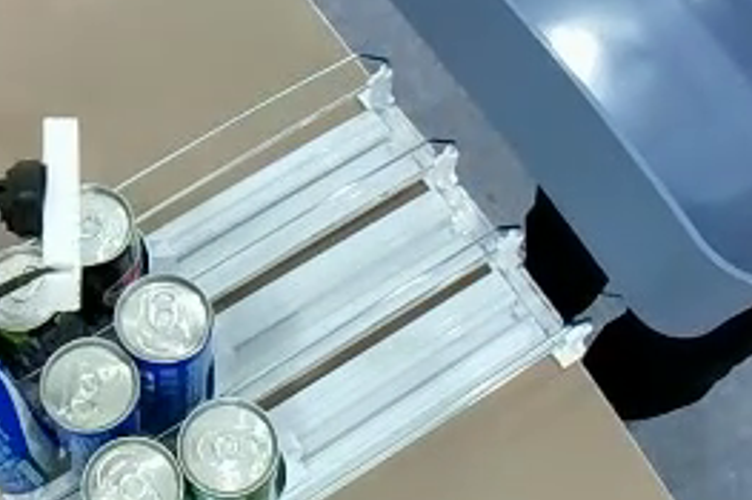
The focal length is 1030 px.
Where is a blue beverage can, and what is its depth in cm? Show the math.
Pixel: (161, 315)
Endpoints: (132, 354), (213, 354)
Span in the image = 213 − 132 = 81 px
Real span ≈ 4.3 cm
Distance from the camera = focal length × real span ÷ span in the image = 1030 × 4.3 ÷ 81 = 54.7 cm
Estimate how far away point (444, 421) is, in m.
0.665
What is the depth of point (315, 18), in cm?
75.0
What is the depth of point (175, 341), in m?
0.538
